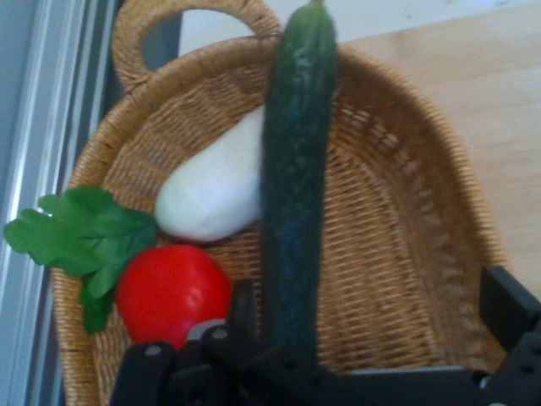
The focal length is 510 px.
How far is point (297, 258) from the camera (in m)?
0.268
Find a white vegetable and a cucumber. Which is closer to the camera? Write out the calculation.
White vegetable: pixel (215, 187), depth ≈ 31.5 cm
Cucumber: pixel (296, 194), depth ≈ 26.6 cm
Compare the depths: 26.6 < 31.5
Closer to the camera: cucumber
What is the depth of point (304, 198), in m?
0.267
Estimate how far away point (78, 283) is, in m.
0.325
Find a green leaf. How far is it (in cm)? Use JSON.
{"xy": [77, 233], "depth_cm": 31.9}
